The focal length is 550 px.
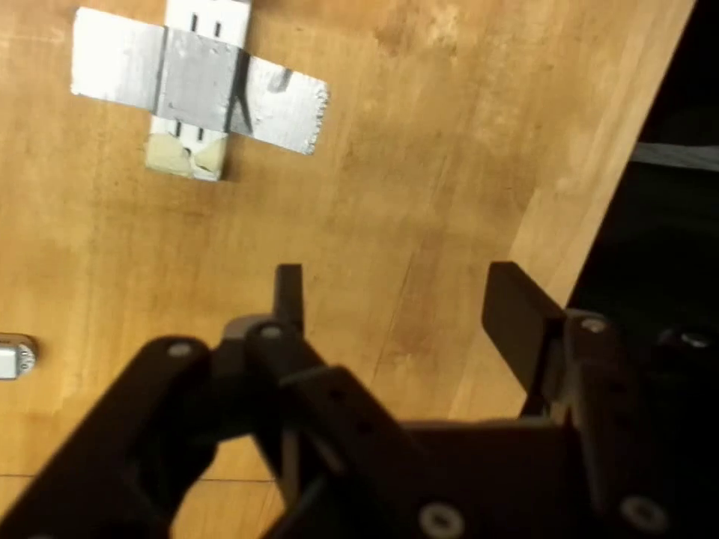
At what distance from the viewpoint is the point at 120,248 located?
1.129 ft

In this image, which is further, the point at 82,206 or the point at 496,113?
the point at 496,113

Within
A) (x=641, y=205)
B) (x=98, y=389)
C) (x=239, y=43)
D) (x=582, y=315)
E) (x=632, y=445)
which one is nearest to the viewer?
(x=632, y=445)

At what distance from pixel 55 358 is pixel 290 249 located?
17.5 cm

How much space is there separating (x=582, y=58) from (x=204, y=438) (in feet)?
1.252

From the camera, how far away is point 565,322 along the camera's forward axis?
133 millimetres

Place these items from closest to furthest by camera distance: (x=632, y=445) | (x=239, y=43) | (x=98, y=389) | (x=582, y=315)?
(x=632, y=445), (x=582, y=315), (x=239, y=43), (x=98, y=389)

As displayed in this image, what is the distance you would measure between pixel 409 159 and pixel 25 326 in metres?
0.277

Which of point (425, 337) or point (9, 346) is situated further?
point (425, 337)

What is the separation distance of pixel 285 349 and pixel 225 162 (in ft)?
0.837

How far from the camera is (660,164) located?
1.448 feet

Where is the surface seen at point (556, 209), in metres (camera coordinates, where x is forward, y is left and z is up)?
(0.428, -0.148, 0.045)

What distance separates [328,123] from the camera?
14.02 inches

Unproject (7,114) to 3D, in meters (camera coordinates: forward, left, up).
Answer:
(0.300, 0.200, 0.088)

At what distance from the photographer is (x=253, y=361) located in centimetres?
11.3

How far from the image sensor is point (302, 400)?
9.1 cm

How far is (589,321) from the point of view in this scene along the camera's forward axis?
5.19 inches

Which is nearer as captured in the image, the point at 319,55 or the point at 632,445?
the point at 632,445

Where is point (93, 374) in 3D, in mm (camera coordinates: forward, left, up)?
(367, 184, -73)

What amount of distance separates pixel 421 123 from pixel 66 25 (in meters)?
0.222

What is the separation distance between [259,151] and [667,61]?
0.978 ft

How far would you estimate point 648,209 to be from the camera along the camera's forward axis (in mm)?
437

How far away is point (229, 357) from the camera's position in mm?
119
